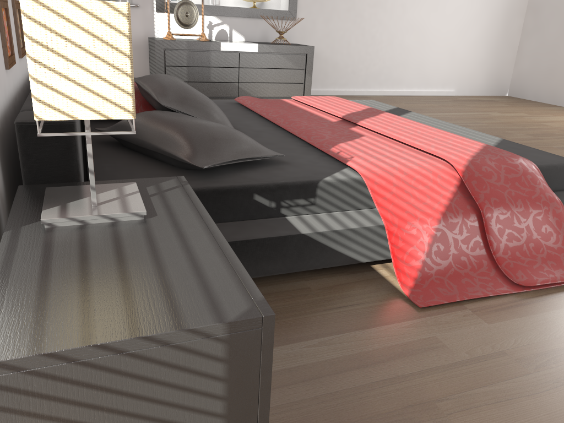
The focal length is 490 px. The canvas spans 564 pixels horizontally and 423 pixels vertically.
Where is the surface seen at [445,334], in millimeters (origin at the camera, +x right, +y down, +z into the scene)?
(480, 361, 1432)

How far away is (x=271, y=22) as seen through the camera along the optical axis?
18.4 ft

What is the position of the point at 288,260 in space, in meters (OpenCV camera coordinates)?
(0.02, 0.16, 1.60)

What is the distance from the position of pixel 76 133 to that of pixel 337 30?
18.1ft

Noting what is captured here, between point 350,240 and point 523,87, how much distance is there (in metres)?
6.52

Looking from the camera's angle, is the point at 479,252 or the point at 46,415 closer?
the point at 46,415

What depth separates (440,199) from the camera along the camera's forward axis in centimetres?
181

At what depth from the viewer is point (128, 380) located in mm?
669

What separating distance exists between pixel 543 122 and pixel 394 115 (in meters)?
3.16

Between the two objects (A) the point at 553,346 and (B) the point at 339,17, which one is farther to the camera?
(B) the point at 339,17

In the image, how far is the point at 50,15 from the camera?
0.84 metres

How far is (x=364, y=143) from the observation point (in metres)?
2.21

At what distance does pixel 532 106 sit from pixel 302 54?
3217mm

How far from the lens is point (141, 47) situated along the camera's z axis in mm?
5206

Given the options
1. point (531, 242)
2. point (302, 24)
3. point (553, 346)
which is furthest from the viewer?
point (302, 24)

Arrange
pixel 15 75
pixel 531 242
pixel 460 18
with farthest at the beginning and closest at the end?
pixel 460 18 > pixel 531 242 > pixel 15 75

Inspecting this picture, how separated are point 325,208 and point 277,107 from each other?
137 cm

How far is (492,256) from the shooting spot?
179cm

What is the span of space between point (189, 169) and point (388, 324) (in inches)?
34.2

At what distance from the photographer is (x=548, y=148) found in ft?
12.9

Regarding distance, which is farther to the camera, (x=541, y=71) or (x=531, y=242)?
(x=541, y=71)

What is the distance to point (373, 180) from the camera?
70.1 inches

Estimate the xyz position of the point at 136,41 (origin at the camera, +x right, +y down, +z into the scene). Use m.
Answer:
(-1.54, -1.80, 5.17)
